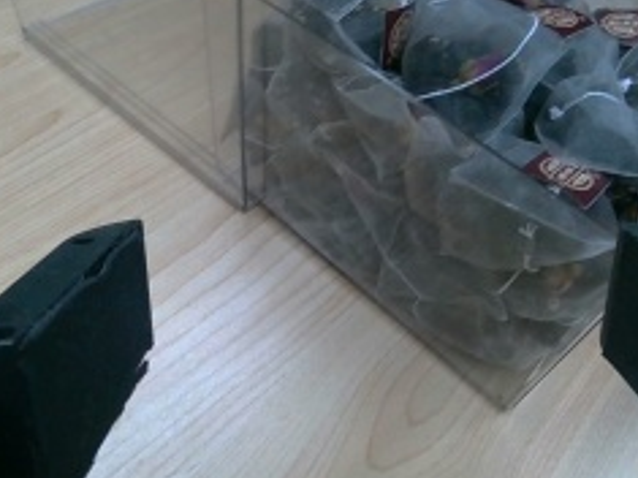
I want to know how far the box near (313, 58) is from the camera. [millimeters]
191 millimeters, roughly.
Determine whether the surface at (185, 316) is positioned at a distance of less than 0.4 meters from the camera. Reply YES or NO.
YES.
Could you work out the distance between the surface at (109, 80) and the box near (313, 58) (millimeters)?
135 millimeters
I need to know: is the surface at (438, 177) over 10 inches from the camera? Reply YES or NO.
NO.
